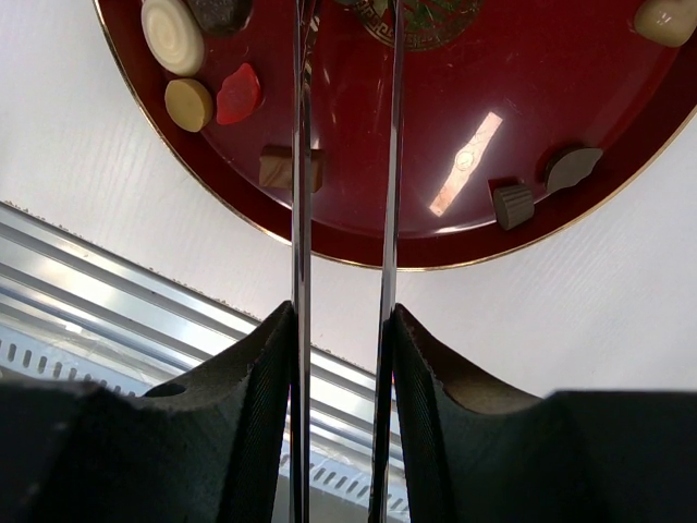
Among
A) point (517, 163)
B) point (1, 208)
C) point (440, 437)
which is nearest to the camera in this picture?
point (440, 437)

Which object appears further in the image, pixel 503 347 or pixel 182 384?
pixel 503 347

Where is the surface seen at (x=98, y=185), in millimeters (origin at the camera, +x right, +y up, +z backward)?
(-153, 46, -258)

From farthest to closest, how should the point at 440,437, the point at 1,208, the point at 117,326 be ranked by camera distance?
the point at 117,326
the point at 1,208
the point at 440,437

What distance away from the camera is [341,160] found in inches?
9.64

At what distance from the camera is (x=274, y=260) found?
10.92 inches

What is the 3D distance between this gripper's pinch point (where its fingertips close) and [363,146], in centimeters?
12.4

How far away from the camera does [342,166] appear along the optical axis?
0.246 m

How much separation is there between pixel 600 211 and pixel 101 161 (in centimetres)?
30.2

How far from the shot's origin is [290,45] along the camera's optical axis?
0.219m

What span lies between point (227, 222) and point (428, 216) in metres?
0.125

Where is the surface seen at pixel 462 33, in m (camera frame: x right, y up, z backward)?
(0.057, 0.116, -0.216)

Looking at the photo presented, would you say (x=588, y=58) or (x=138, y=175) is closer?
(x=588, y=58)

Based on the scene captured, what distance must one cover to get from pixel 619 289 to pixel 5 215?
0.400 m

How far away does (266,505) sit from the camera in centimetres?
9.0

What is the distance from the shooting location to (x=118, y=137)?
245 mm

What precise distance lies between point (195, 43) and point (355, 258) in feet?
0.460

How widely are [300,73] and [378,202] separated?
83 mm

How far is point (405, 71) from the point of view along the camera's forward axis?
22.4 centimetres

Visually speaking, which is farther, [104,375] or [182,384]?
[104,375]

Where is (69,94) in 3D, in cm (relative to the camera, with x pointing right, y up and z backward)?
(-15.7, 9.3, -23.6)

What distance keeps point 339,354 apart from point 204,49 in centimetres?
20.9

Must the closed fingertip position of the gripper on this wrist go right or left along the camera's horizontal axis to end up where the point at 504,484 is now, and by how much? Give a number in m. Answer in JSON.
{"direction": "right", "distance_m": 0.020}

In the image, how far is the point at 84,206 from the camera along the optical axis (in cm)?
26.4

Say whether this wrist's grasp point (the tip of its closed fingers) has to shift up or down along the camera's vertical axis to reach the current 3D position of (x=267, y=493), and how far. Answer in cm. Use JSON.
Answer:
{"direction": "down", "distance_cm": 3.1}

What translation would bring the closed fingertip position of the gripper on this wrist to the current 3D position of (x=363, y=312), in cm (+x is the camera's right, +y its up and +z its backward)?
(1.2, -1.7, -14.3)

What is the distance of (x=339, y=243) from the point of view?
0.835 feet
